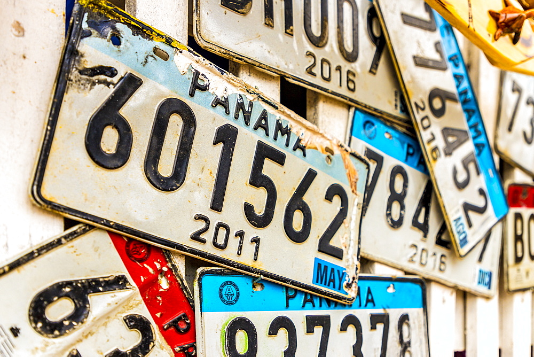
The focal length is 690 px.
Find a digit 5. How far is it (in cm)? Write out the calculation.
Pixel: (264, 183)
Edge pixels: (258, 227), (267, 145)
Apparent span = √((267 − 258)² + (227 − 145)²) = 82 px
Real span ≈ 7.6 cm
Depth = focal length × real span / apparent span = 690 × 7.6 / 82 = 64.0 cm
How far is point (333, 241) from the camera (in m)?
0.69
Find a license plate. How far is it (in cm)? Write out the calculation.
Pixel: (414, 214)
Edge pixels: (353, 118), (485, 296)
Apparent span = √((485 − 353)² + (296 − 118)²) = 222 px
Real span ≈ 25.1 cm
Depth = focal length × real span / apparent span = 690 × 25.1 / 222 = 78.0 cm
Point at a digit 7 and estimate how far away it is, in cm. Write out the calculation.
Pixel: (374, 177)
Edge pixels: (364, 215), (376, 152)
Apparent span = √((376 − 364)² + (215 − 152)²) = 64 px
Real span ≈ 7.0 cm
Depth = focal length × real span / apparent span = 690 × 7.0 / 64 = 75.5 cm
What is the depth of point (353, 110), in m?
0.74
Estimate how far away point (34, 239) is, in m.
0.55
